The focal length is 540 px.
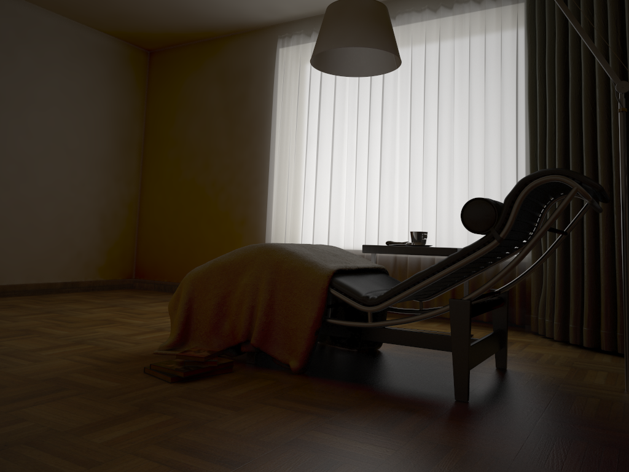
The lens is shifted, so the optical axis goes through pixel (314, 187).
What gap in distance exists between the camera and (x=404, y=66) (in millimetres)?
4100

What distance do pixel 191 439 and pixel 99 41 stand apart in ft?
15.3

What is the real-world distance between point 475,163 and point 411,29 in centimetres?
115

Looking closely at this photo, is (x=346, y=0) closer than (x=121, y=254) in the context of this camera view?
Yes

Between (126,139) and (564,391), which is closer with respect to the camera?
(564,391)

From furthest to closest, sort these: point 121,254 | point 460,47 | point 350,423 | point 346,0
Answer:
point 121,254 > point 460,47 > point 346,0 > point 350,423

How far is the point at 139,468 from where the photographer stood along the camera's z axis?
122 cm

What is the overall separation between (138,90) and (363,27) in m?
3.73

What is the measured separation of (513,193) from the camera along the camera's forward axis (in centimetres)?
186

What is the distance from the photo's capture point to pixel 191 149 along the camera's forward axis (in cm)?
528

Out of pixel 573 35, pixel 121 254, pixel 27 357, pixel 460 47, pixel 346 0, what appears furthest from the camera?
pixel 121 254

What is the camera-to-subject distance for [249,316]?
2.29 metres

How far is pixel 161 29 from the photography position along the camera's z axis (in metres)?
5.13

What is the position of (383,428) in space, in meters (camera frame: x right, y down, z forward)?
(0.20, 0.69, 1.55)

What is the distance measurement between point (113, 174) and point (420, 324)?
11.0 feet

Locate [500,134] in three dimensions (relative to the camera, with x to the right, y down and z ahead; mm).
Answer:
(1268, -361, 3702)

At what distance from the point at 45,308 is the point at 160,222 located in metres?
1.72

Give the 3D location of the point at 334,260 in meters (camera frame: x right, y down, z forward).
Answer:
(0.09, 0.32, 2.41)

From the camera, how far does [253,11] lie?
15.2ft

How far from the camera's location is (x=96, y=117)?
517 centimetres

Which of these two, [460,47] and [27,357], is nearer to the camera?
[27,357]

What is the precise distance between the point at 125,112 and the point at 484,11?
3.54 meters

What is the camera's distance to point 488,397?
1.90 meters
